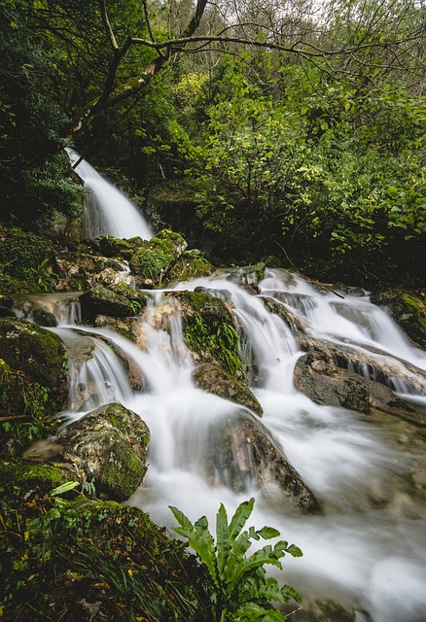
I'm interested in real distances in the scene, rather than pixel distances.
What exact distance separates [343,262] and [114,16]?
9632 millimetres

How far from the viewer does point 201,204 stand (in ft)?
39.3

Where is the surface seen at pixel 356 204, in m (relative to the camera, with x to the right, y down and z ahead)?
(4.22, -3.13, 8.69)

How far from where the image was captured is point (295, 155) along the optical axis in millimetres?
9156

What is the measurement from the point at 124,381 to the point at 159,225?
10.3 m

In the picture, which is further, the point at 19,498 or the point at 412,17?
the point at 412,17

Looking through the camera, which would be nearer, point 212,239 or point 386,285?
point 386,285

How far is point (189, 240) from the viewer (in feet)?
44.4

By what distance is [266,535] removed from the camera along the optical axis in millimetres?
1607

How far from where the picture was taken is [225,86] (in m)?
15.2

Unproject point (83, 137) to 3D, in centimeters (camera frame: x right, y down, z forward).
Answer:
(-571, -763, 1298)

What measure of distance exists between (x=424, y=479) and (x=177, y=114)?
1610cm

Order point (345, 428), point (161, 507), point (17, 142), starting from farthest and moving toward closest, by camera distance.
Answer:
point (17, 142) → point (345, 428) → point (161, 507)

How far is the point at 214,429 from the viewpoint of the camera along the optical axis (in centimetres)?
345

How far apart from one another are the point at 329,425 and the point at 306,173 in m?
6.97

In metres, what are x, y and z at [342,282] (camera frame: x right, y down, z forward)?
(4.75, -1.05, 10.82)

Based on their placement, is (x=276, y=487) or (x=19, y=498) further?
(x=276, y=487)

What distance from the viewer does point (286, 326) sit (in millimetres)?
7180

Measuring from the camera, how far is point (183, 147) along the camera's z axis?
33.4 feet

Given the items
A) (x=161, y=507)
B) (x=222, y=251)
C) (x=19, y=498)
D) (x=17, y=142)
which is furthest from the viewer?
(x=222, y=251)

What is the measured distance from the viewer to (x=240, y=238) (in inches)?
486

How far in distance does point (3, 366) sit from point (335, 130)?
13.4 meters

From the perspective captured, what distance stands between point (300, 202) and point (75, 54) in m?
7.93
